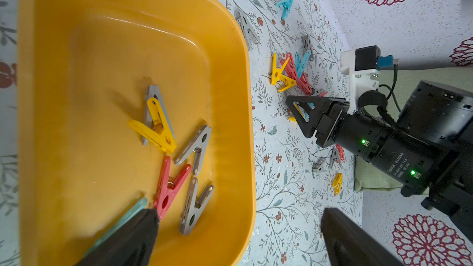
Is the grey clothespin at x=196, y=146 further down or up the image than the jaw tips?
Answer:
In the image, the grey clothespin at x=196, y=146 appears further up.
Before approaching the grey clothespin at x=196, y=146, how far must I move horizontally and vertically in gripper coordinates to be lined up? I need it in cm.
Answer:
To center the grey clothespin at x=196, y=146 on the tool axis, the gripper moves 5.4cm to the left and 3.4cm down.
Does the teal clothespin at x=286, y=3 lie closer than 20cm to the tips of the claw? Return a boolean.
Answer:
false
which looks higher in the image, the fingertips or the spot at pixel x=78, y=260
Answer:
The fingertips are higher in the image.
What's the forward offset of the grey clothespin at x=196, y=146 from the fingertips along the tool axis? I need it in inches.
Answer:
The along-axis distance from the fingertips to the grey clothespin at x=196, y=146 works out to 4.2in.
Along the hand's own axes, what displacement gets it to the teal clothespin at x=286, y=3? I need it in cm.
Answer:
Using the gripper's own axes, the move from the fingertips to the teal clothespin at x=286, y=3 is 8.9cm to the right, 11.7cm up and 36.9cm forward.
